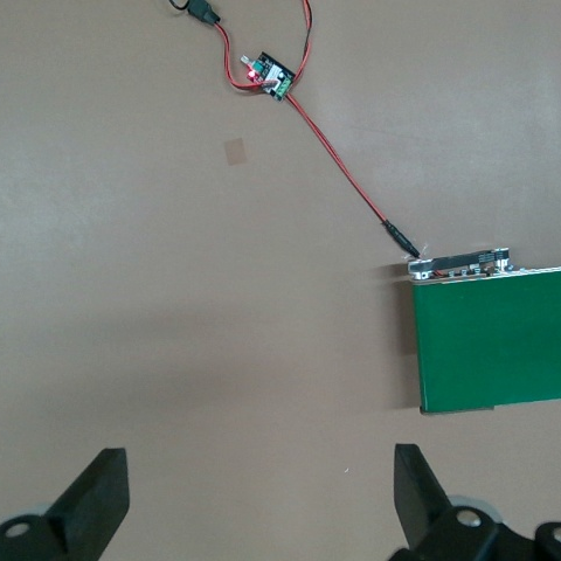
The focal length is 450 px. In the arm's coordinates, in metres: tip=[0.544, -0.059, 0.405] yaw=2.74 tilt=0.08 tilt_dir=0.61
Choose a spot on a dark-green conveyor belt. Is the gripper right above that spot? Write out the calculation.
Dark-green conveyor belt: pixel (546, 333)
Going straight down, the gripper lands at: (297, 285)
Offset right in the picture ≈ 0.277 m
Offset up in the picture ≈ -0.049 m
Picture right, in the arm's axes = (cos(yaw), sin(yaw)) = (cos(2.74), sin(2.74)) = (-0.920, 0.391)
Picture up, in the arm's axes = (-sin(yaw), cos(yaw)) = (-0.391, -0.920)
Move = offset right * picture right + offset up * picture up = 0.277 * (-0.920, 0.391) + (-0.049) * (-0.391, -0.920) = (-0.236, 0.153) m
Target = tip + move = (0.544, -0.059) + (-0.236, 0.153) = (0.308, 0.094) m
Distance to move = sqrt((-0.236)^2 + 0.153^2) = 0.281 m
Lined up (within 0.02 m)? 0.281 >= 0.02, so no
